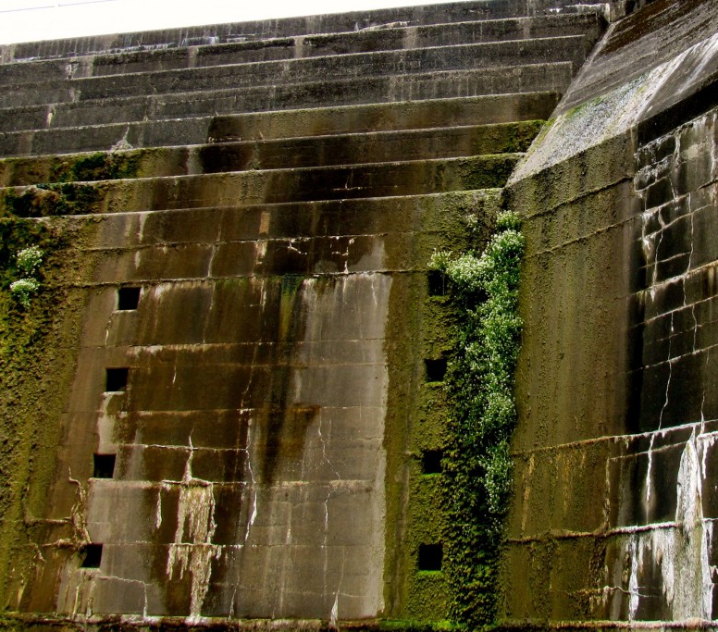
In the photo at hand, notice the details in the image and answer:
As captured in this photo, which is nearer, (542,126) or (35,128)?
(542,126)

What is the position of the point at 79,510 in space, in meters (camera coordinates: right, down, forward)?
(-3.03, 2.10, 10.88)

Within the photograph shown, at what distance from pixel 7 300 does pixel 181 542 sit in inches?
155

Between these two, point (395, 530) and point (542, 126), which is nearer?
point (395, 530)

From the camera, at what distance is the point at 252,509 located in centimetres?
1037

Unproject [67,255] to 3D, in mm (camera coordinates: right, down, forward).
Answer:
(-3580, -738, 12273)

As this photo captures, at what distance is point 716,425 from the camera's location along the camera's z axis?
25.0ft

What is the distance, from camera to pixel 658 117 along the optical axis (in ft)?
30.5

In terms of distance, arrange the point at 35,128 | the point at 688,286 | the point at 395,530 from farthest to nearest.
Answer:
the point at 35,128, the point at 395,530, the point at 688,286

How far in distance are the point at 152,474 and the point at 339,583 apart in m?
2.40

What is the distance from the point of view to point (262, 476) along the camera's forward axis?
34.4ft

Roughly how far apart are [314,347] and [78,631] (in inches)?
149

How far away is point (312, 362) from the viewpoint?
10.9 m

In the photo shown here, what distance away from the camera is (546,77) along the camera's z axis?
13200 mm

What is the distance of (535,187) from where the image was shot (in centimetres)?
1062

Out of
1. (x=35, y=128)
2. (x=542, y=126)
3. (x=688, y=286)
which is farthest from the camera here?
(x=35, y=128)

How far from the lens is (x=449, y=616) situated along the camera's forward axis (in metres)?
9.49

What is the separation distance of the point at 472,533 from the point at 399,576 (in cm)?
83

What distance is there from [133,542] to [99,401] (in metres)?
1.73

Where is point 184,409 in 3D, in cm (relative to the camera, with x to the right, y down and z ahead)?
(-191, 103, 1103)

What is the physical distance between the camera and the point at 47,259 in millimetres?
12320

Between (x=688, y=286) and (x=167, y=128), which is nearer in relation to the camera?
(x=688, y=286)

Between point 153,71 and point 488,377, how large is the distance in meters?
8.09
